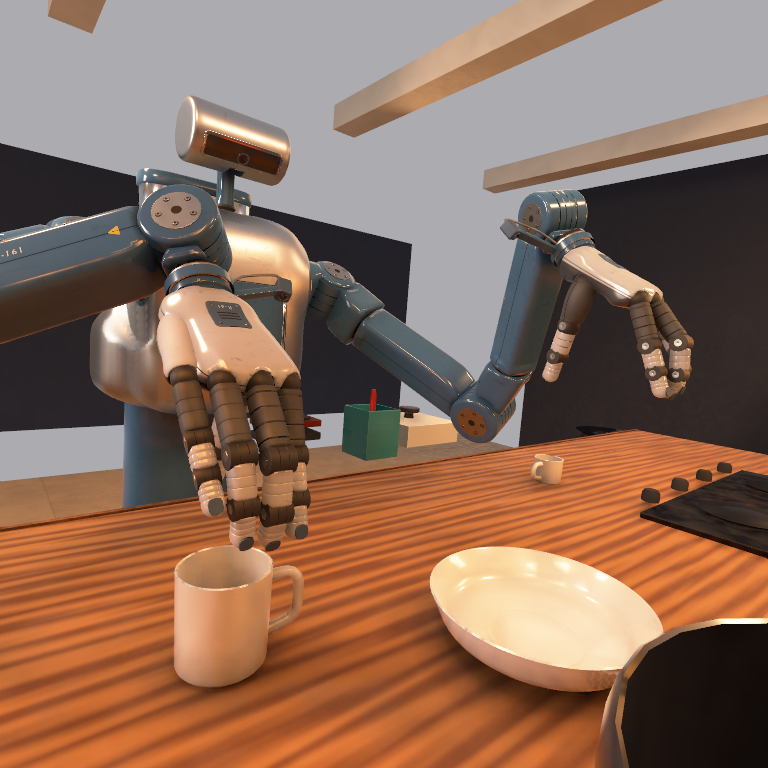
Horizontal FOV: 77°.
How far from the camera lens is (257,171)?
3.214 feet

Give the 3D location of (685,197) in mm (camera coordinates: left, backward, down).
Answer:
(-2459, -3944, -1521)

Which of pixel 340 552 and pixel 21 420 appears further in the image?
pixel 21 420

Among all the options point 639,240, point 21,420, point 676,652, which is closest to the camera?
point 676,652

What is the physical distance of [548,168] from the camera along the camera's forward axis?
12.524 ft

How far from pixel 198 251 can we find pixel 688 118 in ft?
12.09

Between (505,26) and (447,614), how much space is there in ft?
8.51

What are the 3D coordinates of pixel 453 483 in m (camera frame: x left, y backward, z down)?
(-0.160, -1.112, 0.229)

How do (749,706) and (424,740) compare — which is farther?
(424,740)

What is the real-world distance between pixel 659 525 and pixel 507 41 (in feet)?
7.32

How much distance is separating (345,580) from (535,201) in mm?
623

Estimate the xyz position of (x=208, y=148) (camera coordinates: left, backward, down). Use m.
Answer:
(0.327, -0.900, -0.438)

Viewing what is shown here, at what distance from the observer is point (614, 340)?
14.412 ft

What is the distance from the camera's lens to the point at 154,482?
111.3 centimetres

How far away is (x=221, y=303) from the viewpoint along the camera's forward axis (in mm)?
451

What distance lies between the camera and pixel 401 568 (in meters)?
0.69

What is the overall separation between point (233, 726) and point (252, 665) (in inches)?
2.27

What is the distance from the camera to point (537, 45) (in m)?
2.21

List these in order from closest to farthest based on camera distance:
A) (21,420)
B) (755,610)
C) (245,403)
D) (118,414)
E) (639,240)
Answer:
1. (245,403)
2. (755,610)
3. (639,240)
4. (21,420)
5. (118,414)

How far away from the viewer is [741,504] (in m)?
1.03

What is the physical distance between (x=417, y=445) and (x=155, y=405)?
0.77 meters

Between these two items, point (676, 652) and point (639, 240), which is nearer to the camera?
point (676, 652)

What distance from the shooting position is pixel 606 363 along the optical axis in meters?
4.45
